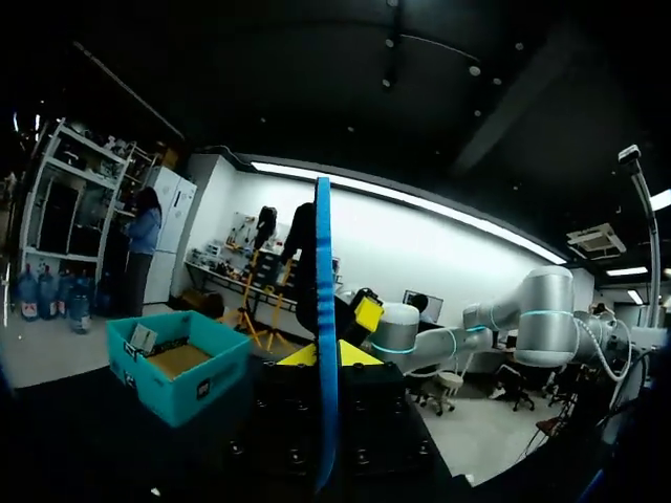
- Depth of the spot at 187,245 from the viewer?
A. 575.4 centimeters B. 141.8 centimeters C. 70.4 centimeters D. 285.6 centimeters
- D
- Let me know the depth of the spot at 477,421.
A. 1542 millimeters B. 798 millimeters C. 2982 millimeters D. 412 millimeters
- A
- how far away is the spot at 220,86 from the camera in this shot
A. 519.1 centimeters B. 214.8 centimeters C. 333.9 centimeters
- B
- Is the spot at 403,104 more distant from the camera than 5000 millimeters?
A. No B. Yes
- A
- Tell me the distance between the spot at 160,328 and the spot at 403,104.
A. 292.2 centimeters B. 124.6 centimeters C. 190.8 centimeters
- A
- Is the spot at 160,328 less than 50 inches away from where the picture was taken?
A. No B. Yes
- B
